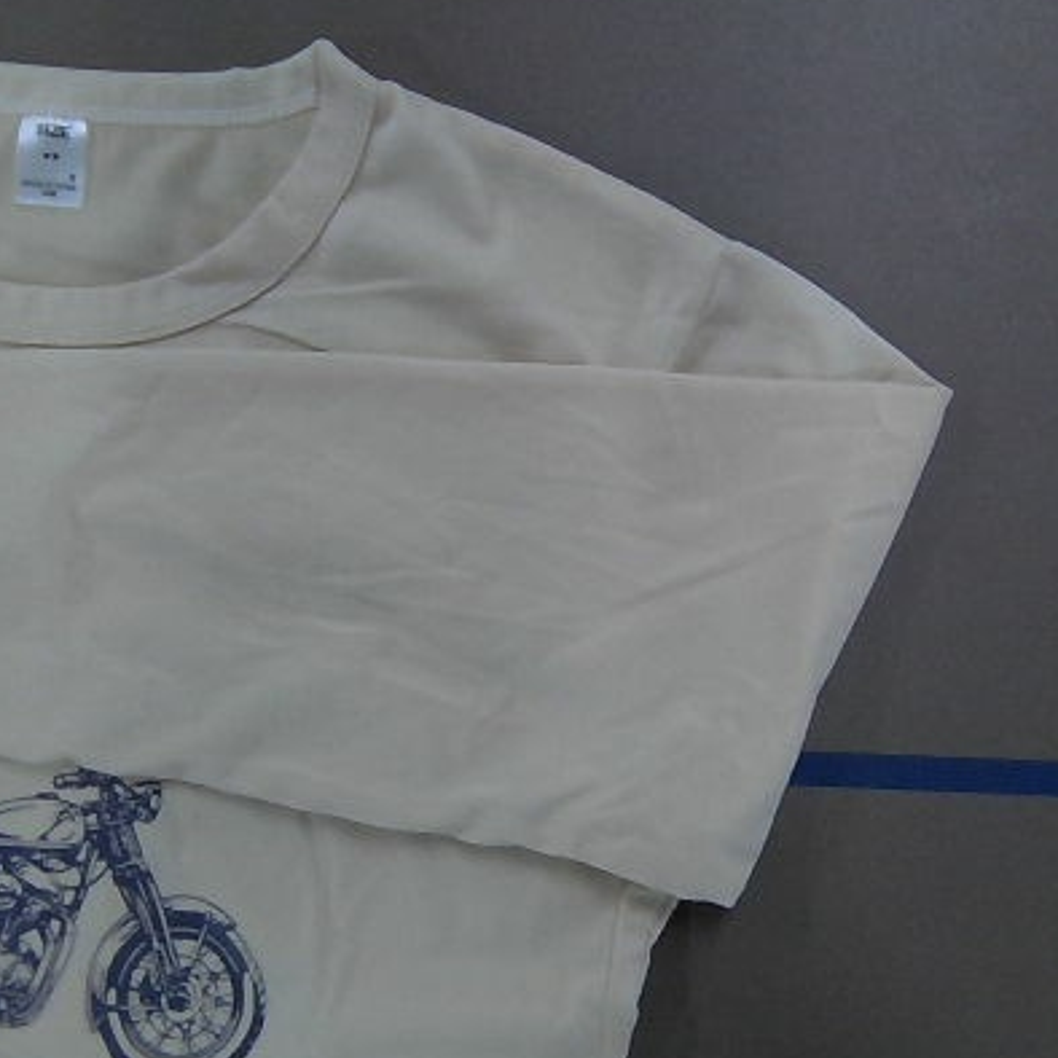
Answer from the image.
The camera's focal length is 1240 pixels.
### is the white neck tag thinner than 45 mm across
yes

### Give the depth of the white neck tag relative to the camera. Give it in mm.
367

